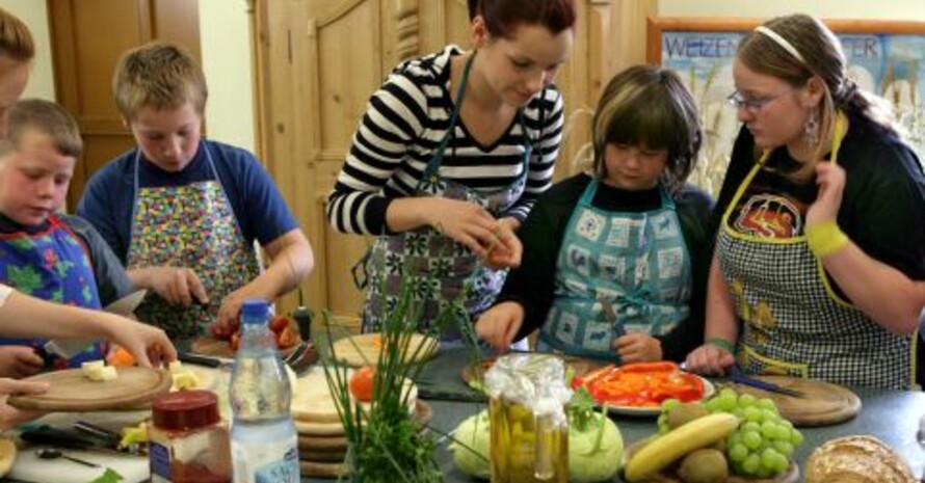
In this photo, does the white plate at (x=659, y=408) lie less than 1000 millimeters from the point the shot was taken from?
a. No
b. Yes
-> a
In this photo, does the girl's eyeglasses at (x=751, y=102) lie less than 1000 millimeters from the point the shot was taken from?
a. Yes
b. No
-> b
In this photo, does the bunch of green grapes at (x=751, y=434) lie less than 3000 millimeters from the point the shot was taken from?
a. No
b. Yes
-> b
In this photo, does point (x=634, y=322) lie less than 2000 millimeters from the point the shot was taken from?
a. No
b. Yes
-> a
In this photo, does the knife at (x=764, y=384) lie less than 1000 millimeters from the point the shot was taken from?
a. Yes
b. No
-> b
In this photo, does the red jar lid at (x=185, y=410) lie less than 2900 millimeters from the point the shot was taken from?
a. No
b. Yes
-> b
